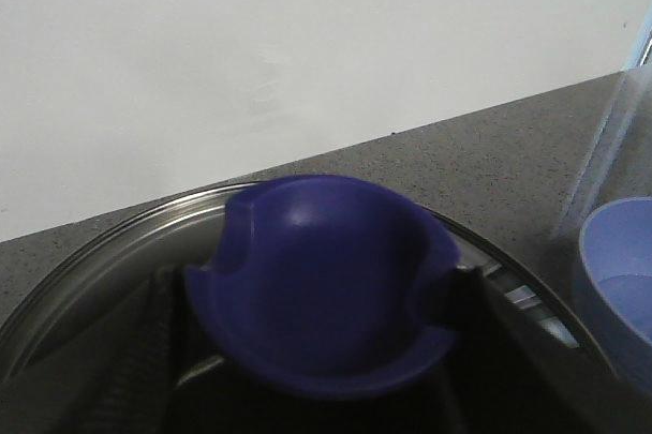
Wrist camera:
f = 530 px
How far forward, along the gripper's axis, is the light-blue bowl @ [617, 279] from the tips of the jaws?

~19.9 centimetres

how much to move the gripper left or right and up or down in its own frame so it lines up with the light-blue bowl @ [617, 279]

19.9 centimetres to the right and 12.7 centimetres down

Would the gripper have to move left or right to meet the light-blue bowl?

Right

